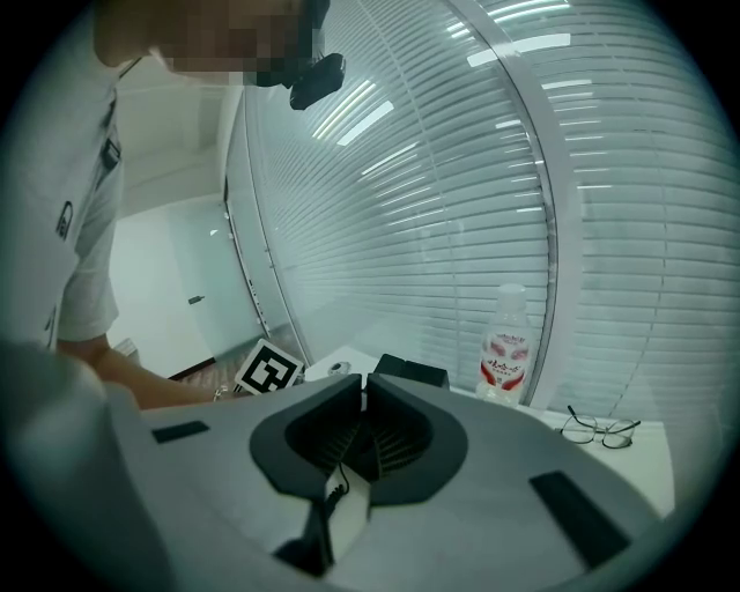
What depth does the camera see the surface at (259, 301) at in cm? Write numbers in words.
one hundred sixty-one centimetres
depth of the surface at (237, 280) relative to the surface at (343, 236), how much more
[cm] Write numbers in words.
one hundred eighty-three centimetres
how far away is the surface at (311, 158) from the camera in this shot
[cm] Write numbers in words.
forty-two centimetres
